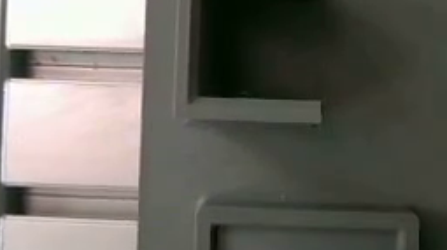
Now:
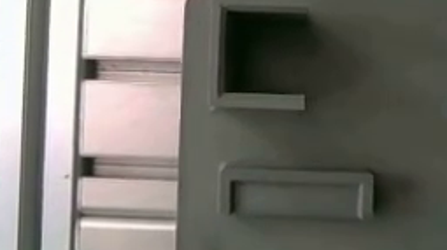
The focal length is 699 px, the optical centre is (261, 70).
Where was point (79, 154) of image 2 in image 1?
[1, 183]
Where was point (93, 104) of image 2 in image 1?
[22, 112]
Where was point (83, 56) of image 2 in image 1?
[7, 46]
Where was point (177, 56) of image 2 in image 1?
[138, 45]
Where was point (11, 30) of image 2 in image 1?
out of view
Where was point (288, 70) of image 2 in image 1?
[294, 65]
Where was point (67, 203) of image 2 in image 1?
out of view
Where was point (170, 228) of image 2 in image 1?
out of view
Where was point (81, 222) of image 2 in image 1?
out of view
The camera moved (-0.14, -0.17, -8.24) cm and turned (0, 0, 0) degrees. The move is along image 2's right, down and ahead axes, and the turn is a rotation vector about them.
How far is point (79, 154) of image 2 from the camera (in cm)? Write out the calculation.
Match in image 1: (1, 183)
Lens distortion: small
Without the rotation = (1, 183) rotated by (0, 0, 0) degrees = (1, 183)
Shift in x = 1 − 79 = -78 px
Pixels from centre = 1 − 261 = -260 px
Depth = (focal length × move right − pixels from centre × move ahead) / shift = (699 × (-0.14) − (-260) × (-8.24)) / (-78) = (-97.86 − 2142.4) / (-78) = -2240.26 / (-78) = 28.7 cm
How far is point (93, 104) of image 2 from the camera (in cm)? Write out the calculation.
Match in image 1: (22, 112)
Lens distortion: small
Without the rotation = (22, 112) rotated by (0, 0, 0) degrees = (22, 112)
Shift in x = 22 − 93 = -71 px
Pixels from centre = 22 − 261 = -239 px
Depth = (focal length × move right − pixels from centre × move ahead) / shift = (699 × (-0.14) − (-239) × (-8.24)) / (-71) = (-97.86 − 1969.36) / (-71) = -2067.22 / (-71) = 29.1 cm
